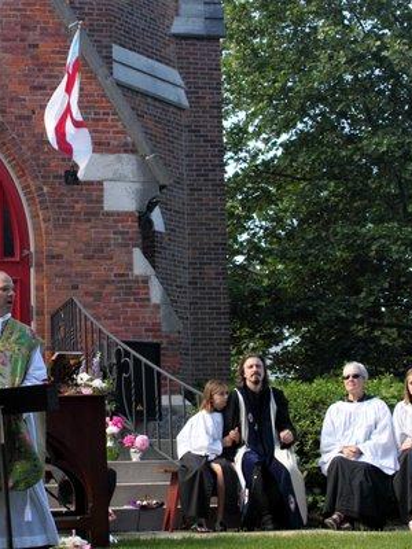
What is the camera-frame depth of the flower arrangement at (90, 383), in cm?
1087.5
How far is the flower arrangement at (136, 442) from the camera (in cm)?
1171.1
